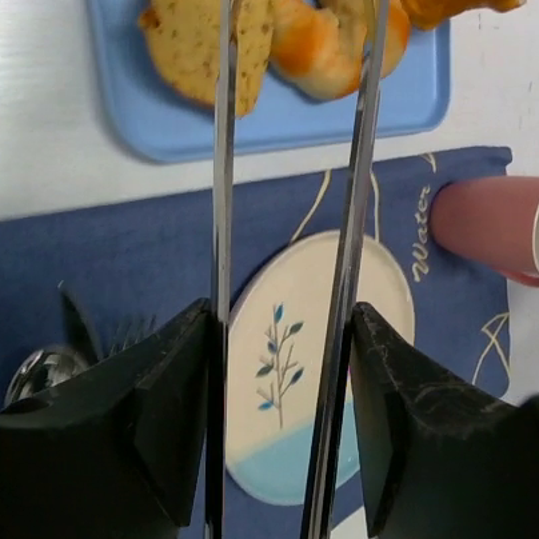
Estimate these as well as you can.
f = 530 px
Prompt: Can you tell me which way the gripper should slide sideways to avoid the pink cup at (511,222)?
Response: left

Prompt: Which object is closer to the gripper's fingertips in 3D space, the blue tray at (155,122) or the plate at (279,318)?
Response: the blue tray

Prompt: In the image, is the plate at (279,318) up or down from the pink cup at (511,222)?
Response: down

